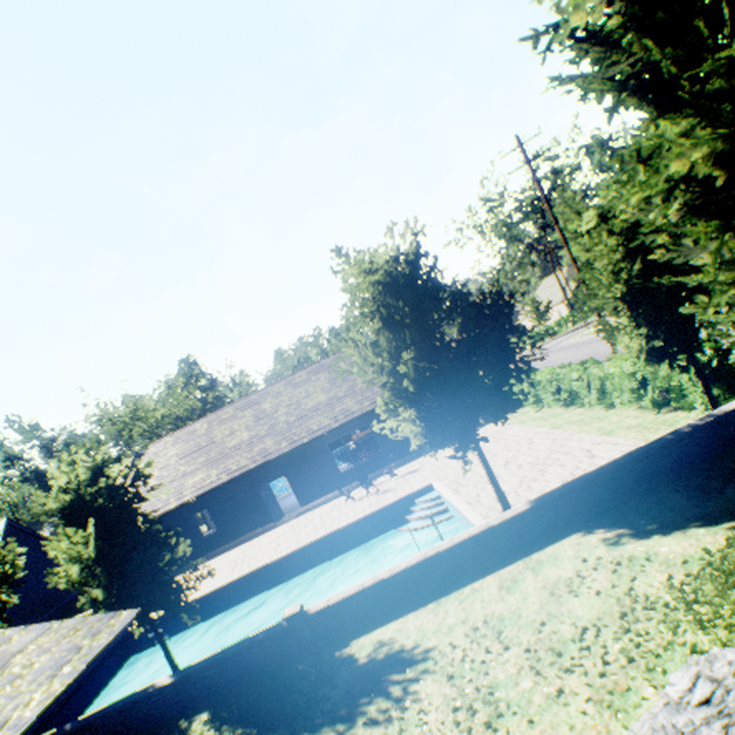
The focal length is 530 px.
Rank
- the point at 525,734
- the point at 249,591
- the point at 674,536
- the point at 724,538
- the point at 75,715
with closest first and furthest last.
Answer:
the point at 525,734
the point at 724,538
the point at 674,536
the point at 75,715
the point at 249,591

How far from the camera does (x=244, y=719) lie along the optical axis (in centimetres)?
932

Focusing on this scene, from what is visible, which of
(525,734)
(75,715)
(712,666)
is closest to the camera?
(712,666)

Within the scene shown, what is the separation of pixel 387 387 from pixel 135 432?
6296cm

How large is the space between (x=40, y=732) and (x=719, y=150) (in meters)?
21.0

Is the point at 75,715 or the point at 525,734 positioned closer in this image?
the point at 525,734

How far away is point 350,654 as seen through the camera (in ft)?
33.1

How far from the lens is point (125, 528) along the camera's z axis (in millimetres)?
11645

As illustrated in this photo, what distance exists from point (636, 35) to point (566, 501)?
8296mm

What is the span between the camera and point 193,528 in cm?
3052

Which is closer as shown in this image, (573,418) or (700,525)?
(700,525)

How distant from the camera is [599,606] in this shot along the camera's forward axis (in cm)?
810

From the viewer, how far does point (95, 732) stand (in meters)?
10.7

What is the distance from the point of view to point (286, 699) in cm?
932

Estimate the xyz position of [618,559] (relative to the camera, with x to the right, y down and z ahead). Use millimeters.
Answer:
(4419, 3450, 9240)

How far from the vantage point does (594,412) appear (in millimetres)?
20705

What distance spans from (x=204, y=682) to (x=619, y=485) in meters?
10.2

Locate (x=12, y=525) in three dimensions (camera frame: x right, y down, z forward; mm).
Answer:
(-25255, 11281, 35450)

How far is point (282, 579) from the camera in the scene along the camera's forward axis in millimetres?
20996

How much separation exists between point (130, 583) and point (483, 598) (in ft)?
25.5

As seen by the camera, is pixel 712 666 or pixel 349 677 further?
pixel 349 677

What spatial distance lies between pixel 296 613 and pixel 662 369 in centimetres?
1104

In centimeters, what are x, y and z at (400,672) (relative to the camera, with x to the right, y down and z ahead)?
(57, 532, 865)
